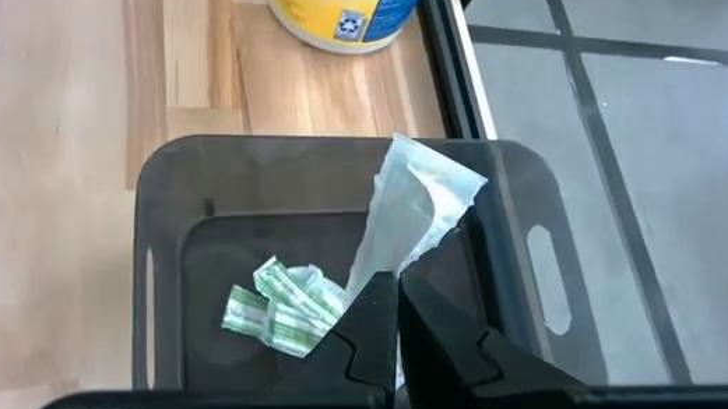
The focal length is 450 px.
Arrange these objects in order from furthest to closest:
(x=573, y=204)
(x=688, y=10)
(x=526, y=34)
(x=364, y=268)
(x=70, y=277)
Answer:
1. (x=688, y=10)
2. (x=526, y=34)
3. (x=573, y=204)
4. (x=70, y=277)
5. (x=364, y=268)

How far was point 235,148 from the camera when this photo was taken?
0.200 m

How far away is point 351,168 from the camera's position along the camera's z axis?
24.0 cm

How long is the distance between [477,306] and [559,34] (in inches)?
68.14

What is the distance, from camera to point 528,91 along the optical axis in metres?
1.576

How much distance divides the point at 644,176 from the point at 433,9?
5.102ft

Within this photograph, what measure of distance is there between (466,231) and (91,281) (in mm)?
221

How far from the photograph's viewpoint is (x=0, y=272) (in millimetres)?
221

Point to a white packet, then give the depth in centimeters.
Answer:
[414, 201], 10.5 centimeters

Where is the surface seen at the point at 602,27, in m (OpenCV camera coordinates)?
(0.945, -0.700, 1.818)

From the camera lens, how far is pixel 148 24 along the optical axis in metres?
0.292

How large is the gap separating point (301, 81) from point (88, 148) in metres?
0.135

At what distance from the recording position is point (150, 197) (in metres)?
0.178

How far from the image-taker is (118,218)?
0.808 ft

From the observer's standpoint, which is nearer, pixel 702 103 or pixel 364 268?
pixel 364 268

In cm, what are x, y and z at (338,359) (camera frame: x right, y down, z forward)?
(-0.4, 2.2, 6.5)

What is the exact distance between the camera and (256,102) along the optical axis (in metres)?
0.295

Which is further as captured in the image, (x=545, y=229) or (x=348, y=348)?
(x=545, y=229)
